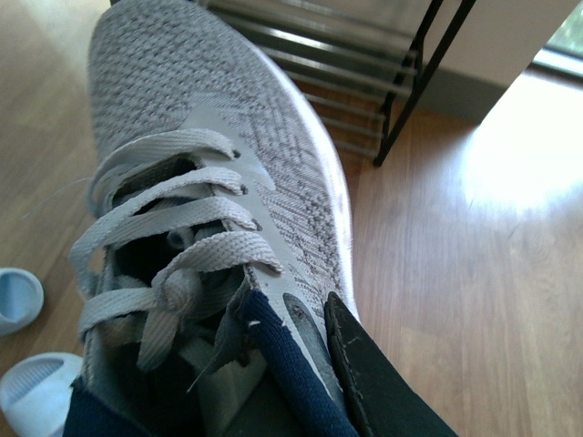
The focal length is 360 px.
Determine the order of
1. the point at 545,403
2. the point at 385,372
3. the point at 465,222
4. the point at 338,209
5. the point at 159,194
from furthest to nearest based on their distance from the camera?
the point at 465,222 > the point at 545,403 > the point at 338,209 > the point at 159,194 > the point at 385,372

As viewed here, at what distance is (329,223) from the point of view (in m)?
0.121

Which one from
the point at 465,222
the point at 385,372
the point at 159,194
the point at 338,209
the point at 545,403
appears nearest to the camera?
the point at 385,372

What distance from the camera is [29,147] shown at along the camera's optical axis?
2.324 feet

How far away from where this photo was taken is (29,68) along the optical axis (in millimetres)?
818

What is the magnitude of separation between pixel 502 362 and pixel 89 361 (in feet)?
2.252

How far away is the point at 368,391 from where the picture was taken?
0.063 m

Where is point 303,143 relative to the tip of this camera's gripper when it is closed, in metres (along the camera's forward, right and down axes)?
(0.032, -0.004, -0.051)

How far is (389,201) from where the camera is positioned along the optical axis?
753 millimetres

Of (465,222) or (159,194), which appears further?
(465,222)

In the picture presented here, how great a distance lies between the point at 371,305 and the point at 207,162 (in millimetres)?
560

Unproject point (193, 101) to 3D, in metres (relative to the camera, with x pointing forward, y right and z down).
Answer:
(0.137, -0.037, -0.046)

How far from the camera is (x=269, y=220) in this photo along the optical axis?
104mm

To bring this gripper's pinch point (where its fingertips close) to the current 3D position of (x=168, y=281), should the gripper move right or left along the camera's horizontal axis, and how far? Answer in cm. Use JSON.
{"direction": "left", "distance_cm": 3.6}

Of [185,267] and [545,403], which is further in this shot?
[545,403]

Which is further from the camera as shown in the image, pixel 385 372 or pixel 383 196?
pixel 383 196

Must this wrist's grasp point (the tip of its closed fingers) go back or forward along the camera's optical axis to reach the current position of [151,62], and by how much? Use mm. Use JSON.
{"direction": "forward", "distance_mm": 43}

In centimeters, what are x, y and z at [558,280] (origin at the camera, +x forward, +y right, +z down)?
(71.1, 52.9, 11.5)

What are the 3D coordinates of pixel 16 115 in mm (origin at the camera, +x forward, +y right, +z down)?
(745, -570, -224)

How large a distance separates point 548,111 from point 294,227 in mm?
1229

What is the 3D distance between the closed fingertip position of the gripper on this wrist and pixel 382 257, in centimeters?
59.9

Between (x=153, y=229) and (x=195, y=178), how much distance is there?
0.68 inches

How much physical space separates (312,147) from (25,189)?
2.360 feet

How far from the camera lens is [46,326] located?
1.750 feet

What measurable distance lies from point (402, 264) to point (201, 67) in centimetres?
59.9

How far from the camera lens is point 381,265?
26.24 inches

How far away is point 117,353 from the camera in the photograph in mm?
85
